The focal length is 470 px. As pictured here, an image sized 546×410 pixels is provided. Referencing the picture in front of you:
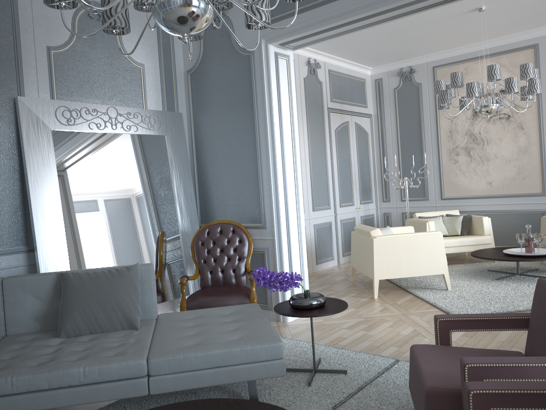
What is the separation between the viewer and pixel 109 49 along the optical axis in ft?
12.3

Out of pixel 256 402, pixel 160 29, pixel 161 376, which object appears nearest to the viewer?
pixel 256 402

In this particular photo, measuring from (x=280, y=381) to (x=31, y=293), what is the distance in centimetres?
144

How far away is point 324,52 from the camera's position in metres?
6.04

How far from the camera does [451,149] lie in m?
6.43

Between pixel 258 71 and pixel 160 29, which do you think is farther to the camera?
pixel 160 29

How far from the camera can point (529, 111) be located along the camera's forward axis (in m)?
5.80

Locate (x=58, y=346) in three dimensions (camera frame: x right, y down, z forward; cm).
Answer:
(-103, 72, 227)

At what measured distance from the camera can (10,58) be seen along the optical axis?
318 cm

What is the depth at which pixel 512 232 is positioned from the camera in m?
6.00

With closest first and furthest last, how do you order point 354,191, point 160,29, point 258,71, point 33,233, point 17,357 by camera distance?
point 17,357 → point 33,233 → point 258,71 → point 160,29 → point 354,191

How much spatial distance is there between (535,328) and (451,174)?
4.88 metres

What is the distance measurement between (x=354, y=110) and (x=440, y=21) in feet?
6.04

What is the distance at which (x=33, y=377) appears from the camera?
76.2 inches

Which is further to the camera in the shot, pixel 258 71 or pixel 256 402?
pixel 258 71

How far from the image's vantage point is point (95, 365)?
6.53ft

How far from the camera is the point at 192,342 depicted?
7.32ft

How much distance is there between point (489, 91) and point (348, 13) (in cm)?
363

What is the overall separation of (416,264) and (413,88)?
3.28 meters

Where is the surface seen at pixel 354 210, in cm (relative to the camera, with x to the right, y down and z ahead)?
(114, 19, 662)

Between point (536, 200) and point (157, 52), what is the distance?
475cm

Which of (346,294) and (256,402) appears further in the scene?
(346,294)

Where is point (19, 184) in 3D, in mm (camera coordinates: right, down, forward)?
(-1707, -83, 3190)
